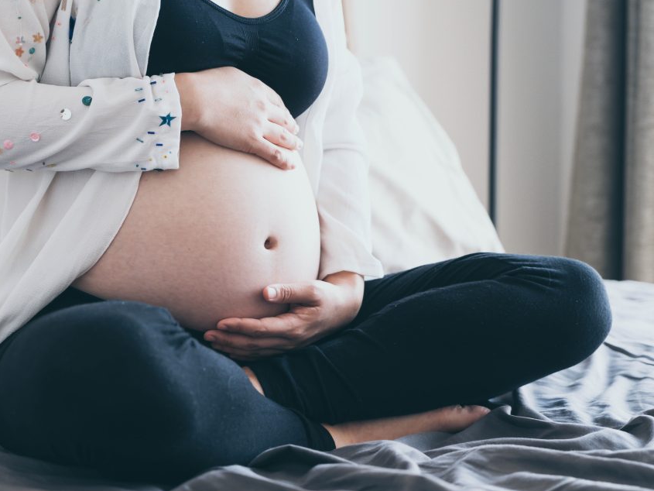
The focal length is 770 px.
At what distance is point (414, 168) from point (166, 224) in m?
0.89

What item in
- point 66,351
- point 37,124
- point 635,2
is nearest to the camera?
point 66,351

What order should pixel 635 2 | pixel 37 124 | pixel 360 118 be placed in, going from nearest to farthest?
pixel 37 124 → pixel 360 118 → pixel 635 2

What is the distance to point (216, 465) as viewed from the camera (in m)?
0.69

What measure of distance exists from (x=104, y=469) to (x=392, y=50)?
1.88 metres

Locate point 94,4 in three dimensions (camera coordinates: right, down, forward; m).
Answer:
(-0.26, -0.27, 0.87)

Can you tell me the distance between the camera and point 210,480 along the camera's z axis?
2.11ft

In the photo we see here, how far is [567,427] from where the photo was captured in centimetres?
79

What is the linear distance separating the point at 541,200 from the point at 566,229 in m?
0.17

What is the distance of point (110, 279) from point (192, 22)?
0.32m

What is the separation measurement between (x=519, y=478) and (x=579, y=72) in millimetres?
2217

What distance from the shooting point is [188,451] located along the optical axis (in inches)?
26.2

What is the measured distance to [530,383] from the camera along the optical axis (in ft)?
3.32

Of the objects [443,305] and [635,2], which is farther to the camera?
[635,2]

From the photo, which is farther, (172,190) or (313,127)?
(313,127)

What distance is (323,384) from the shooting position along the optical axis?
843mm

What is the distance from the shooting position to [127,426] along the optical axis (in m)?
0.64

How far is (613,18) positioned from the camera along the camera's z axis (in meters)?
2.38

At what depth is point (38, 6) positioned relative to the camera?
85cm

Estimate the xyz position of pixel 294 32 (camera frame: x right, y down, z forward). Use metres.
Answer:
(-0.04, -0.28, 1.00)

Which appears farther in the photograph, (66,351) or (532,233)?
(532,233)

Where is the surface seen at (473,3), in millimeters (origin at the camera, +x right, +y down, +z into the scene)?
(475, -785, 2471)

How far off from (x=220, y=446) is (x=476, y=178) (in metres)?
2.01
